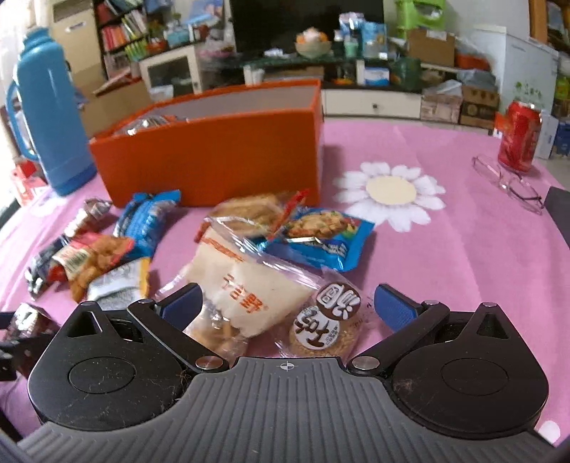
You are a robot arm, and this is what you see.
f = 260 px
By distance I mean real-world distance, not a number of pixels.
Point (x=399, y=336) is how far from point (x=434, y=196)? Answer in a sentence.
The estimated distance from point (x=399, y=336) to point (x=434, y=196) is 25.9 cm.

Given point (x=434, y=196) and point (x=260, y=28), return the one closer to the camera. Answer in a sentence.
Measured from the camera, the closer of point (x=434, y=196) and point (x=260, y=28) is point (x=434, y=196).

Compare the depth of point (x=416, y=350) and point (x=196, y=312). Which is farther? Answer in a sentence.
Measured from the camera, the farther of point (x=416, y=350) and point (x=196, y=312) is point (x=196, y=312).

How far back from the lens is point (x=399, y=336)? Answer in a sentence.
From the viewpoint of this photo, point (x=399, y=336) is 6.7 cm away.

